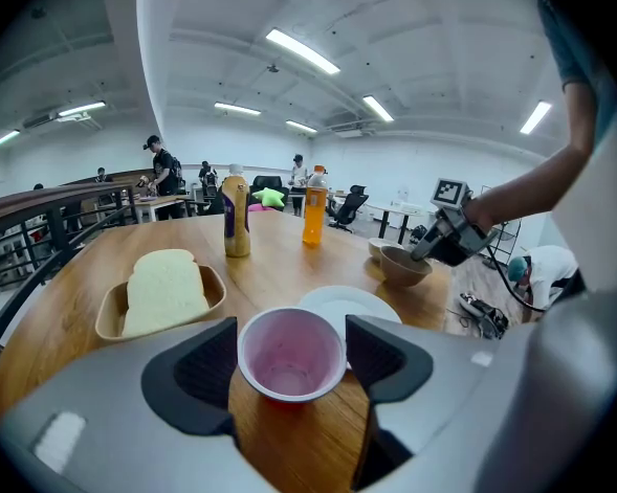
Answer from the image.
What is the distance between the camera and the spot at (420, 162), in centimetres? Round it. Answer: 365 centimetres
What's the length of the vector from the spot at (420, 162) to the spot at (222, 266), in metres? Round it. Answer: 5.30 metres
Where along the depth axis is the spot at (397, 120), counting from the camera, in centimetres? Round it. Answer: 344 centimetres
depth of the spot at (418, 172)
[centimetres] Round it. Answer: 375 centimetres
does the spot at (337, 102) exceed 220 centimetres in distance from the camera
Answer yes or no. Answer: yes
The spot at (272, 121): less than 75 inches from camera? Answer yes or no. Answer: no
